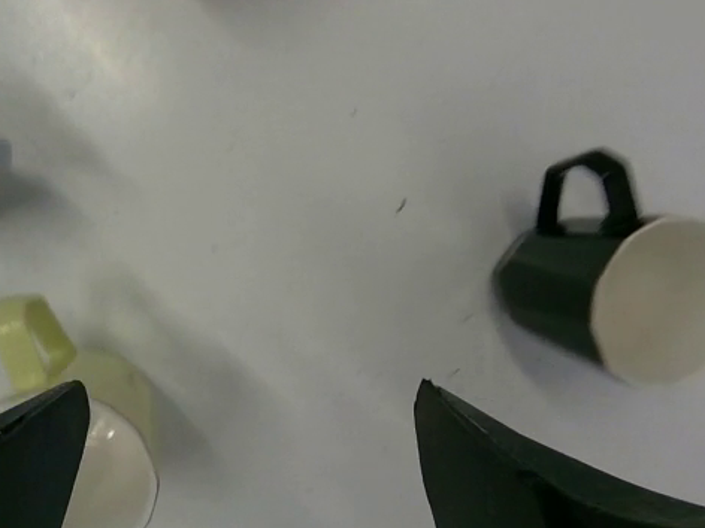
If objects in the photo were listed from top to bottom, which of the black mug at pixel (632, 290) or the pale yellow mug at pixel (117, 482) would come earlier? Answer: the black mug
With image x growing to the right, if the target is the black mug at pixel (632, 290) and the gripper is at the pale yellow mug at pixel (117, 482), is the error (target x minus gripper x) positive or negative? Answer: positive
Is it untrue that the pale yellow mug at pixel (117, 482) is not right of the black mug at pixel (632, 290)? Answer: no
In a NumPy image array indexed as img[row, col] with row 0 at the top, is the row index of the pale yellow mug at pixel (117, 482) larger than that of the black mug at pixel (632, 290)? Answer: yes
